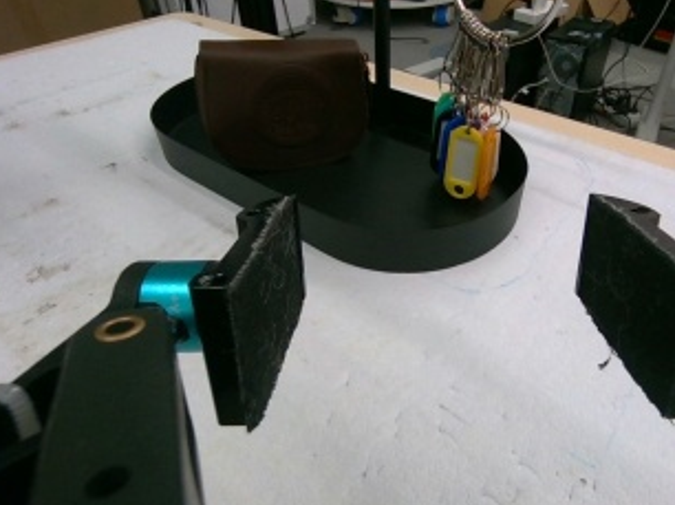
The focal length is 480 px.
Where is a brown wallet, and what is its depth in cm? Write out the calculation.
Pixel: (281, 89)
Edge pixels: (199, 105), (367, 105)
Span in pixels = 367 - 199 = 168 px
Real span ≈ 10.7 cm
Distance = focal length · real span / span in pixels = 480 · 10.7 / 168 = 30.6 cm
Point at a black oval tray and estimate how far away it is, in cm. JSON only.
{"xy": [382, 217], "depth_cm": 30.4}
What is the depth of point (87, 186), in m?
0.33
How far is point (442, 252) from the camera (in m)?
0.26
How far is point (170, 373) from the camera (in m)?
0.06
